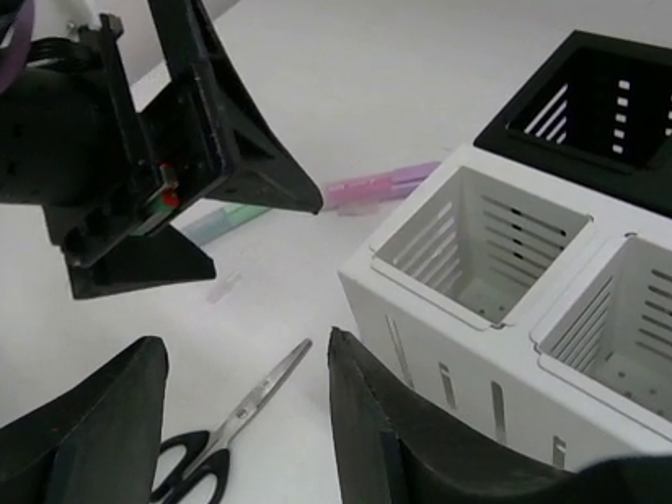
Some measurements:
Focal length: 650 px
Of the point at (147, 428) and the point at (614, 255), the shallower in depth is the point at (147, 428).
Measured from the camera, the point at (627, 59) is 0.377 metres away.
In terms of distance to the camera, between the point at (579, 351) and the point at (330, 43) the larger belongs to the point at (330, 43).
Of the point at (38, 219) and the point at (331, 473), the more remote from the camera is the point at (38, 219).
The direct distance between the point at (147, 428) and the point at (331, 473) works out to 0.297 metres.
As the crow flies, the point at (579, 351) to the point at (614, 255) is 0.060 metres.
